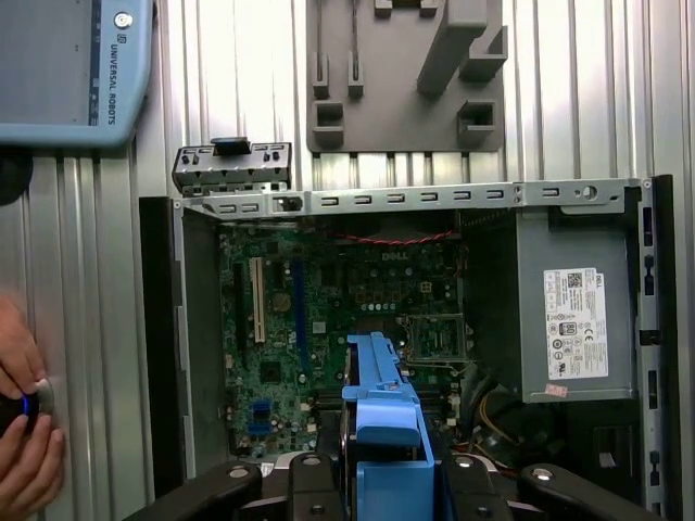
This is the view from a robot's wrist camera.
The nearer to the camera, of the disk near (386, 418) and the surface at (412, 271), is the disk near (386, 418).
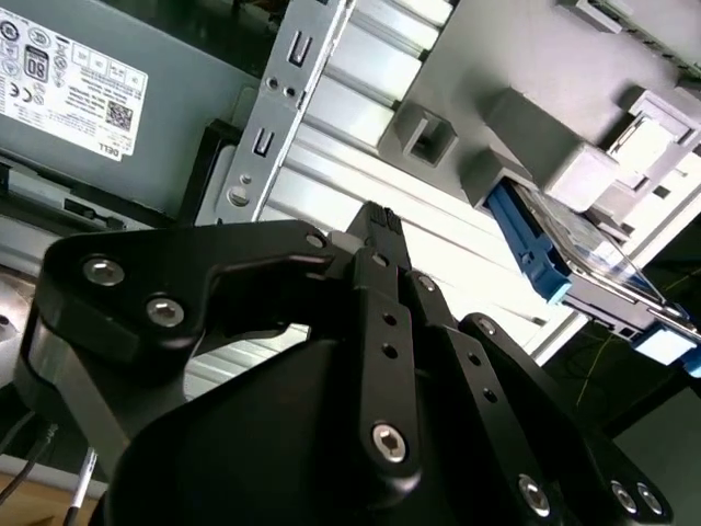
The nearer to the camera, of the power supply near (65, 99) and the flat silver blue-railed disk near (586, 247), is the power supply.
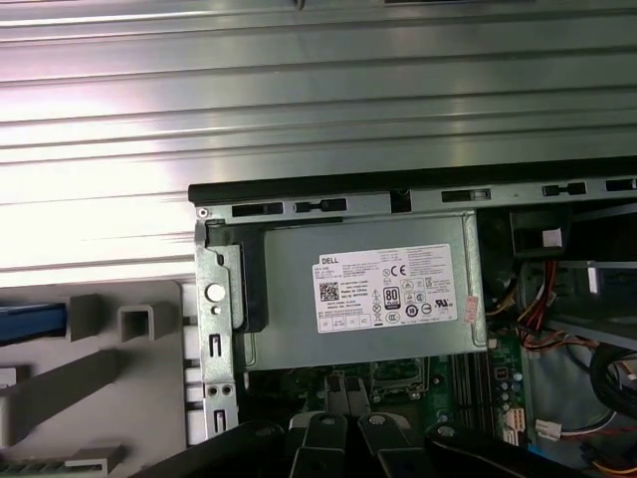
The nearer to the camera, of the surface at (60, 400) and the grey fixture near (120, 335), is the surface at (60, 400).
